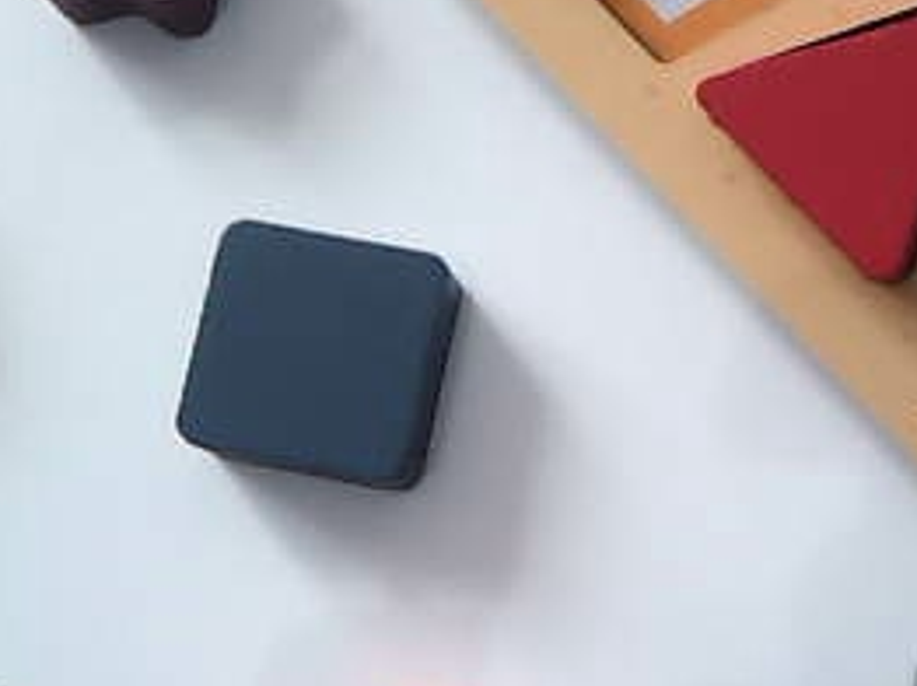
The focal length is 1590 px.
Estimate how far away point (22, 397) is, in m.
0.232
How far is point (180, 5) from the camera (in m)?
0.226
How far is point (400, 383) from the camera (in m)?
0.211
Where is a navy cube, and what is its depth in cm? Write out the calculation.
Location: (323, 334)
Endpoints: (201, 331), (438, 378)
Size in the image = √((438 - 201)² + (378 - 331)²) = 242 px
True size ≈ 3.3 cm
Depth = focal length × true size / size in the image = 1590 × 3.3 / 242 = 21.7 cm
